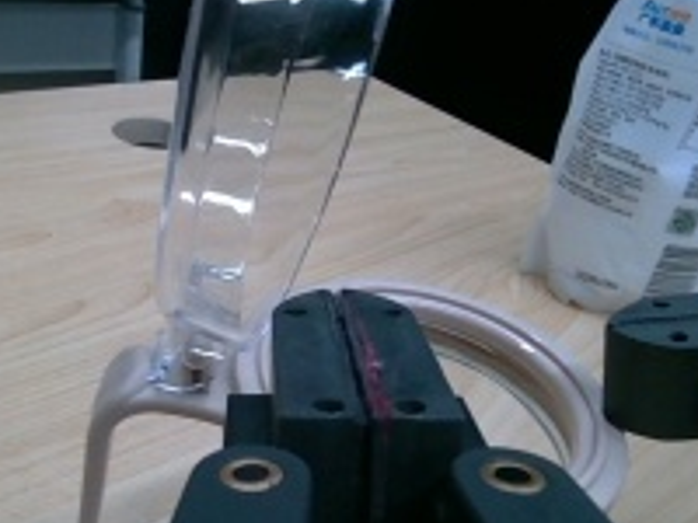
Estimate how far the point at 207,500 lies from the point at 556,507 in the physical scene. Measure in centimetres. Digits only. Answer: 3.1
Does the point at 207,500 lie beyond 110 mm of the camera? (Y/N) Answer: N.
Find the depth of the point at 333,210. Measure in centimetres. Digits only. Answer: 42.7
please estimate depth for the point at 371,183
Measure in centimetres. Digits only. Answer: 47.2
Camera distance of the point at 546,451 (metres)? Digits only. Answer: 0.288
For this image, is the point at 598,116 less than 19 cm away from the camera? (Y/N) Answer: N.
